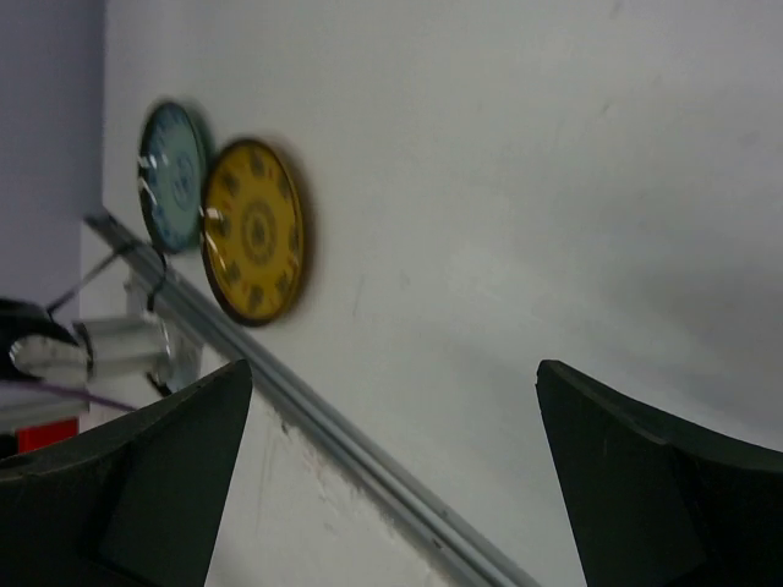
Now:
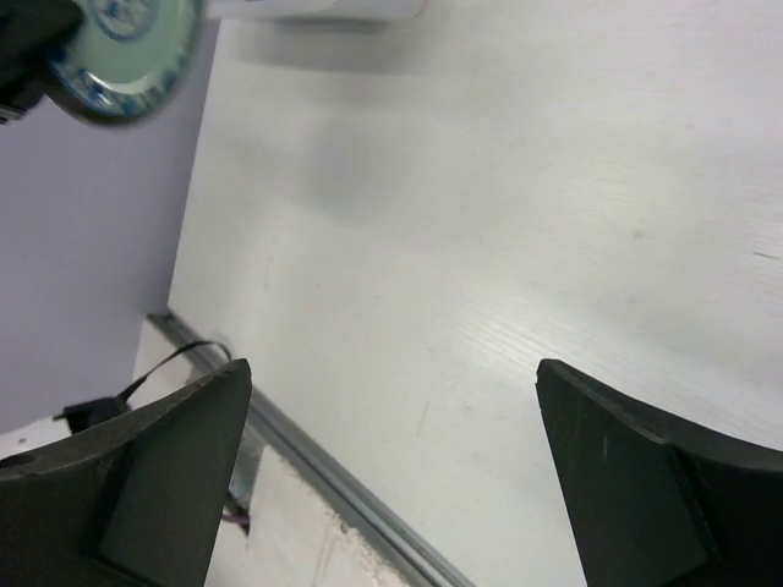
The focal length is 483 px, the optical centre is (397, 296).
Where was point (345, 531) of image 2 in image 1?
[286, 431]
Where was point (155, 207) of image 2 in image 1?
[74, 88]
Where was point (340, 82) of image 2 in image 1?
out of view
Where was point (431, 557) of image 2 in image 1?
[373, 452]
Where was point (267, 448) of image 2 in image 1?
[206, 347]
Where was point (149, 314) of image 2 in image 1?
[87, 217]
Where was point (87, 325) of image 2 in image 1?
[14, 230]
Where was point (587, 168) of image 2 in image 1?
out of view
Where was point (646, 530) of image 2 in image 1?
on the gripper
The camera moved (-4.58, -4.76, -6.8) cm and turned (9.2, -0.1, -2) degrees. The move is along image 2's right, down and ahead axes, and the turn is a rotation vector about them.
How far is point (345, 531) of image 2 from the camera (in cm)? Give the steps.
Match in image 1: (286, 431)
Lens distortion: small
Without the rotation = (286, 431) rotated by (-9.2, 0.1, 2) degrees = (274, 515)
Shift in x = 274 - 345 = -71 px
Pixels from centre = 274 - 397 = -123 px
Depth = (focal length * move right - pixels from centre * move ahead) / shift = (483 * (-4.58) - (-123) * (-6.8)) / (-71) = (-2212.14 - 836.4) / (-71) = -3048.54 / (-71) = 42.9 cm
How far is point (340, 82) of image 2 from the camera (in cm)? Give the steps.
Match in image 1: out of view, so can't triangulate
Depth ~ 47.7 cm
